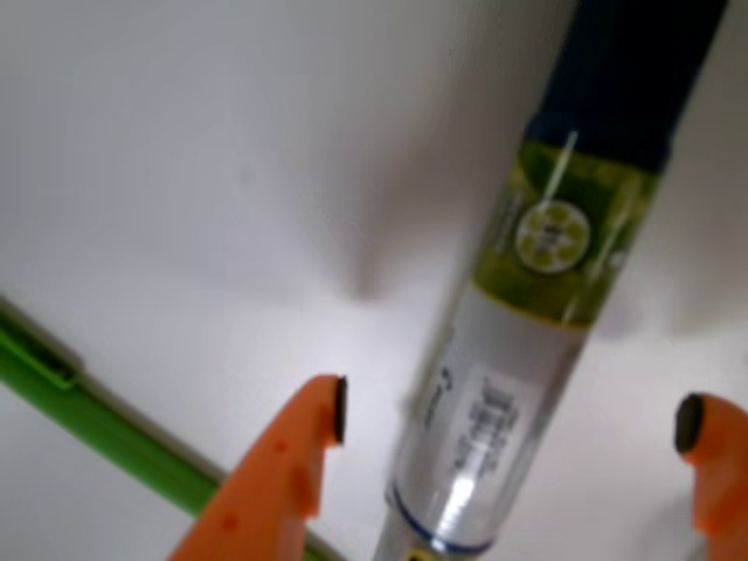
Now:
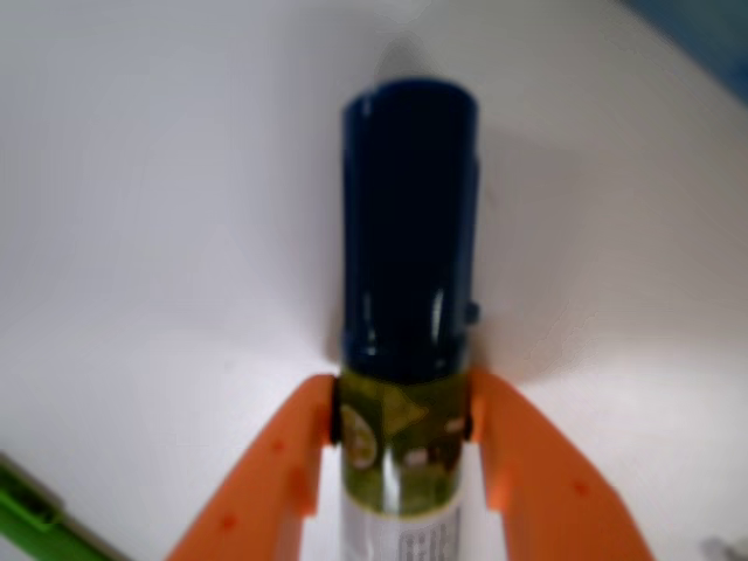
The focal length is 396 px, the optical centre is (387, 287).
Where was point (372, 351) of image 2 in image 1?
moved
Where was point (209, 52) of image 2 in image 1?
out of view
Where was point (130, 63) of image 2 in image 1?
out of view
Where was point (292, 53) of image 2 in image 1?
out of view
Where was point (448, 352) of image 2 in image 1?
on the gripper
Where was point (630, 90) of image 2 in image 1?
out of view
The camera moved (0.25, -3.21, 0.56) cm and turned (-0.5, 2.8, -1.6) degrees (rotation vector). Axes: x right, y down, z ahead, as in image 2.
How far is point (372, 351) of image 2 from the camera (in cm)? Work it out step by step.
In image 1: it moved, so can't triangulate
Depth ≈ 8.1 cm
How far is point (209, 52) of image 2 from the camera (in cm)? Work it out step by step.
In image 1: out of view, so can't triangulate
Depth ≈ 10.4 cm
